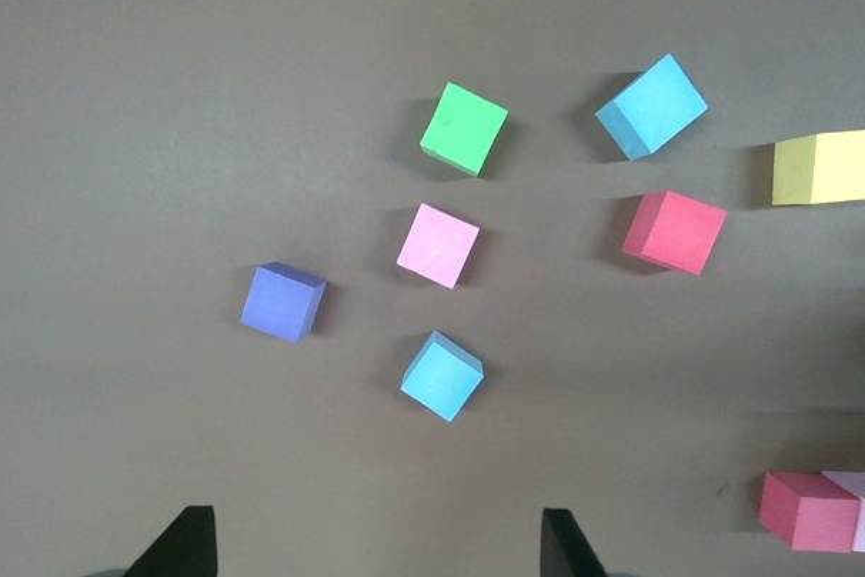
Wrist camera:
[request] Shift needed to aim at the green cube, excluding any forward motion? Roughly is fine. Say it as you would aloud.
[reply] Right by fifty-nine millimetres; up by two hundred twenty millimetres
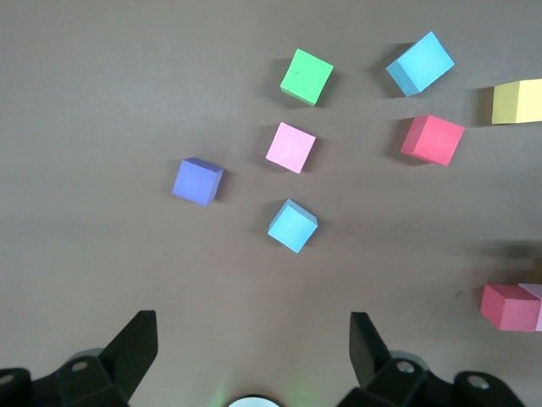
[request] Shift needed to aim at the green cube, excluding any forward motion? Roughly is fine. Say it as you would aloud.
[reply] Right by sixty-one millimetres; up by two hundred thirty-one millimetres
